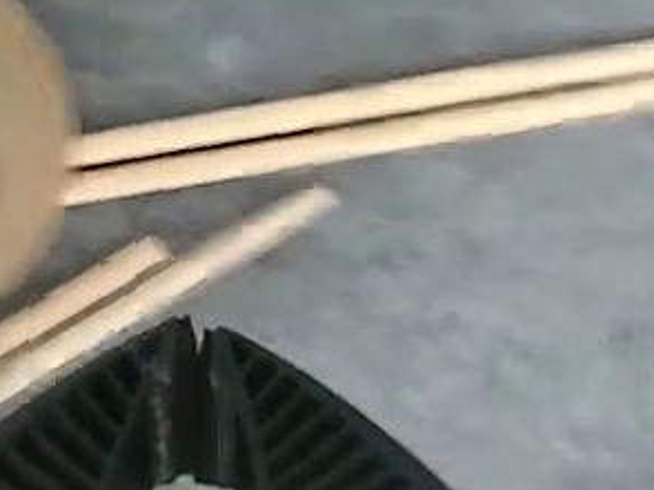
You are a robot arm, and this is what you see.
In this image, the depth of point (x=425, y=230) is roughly twenty-one centimetres.
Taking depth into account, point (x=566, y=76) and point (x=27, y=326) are twelve centimetres apart.
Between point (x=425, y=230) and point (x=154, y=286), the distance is six centimetres.
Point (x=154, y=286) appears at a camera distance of twenty centimetres.
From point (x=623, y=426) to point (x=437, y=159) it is eight centimetres.
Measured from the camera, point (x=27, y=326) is nineteen centimetres away.
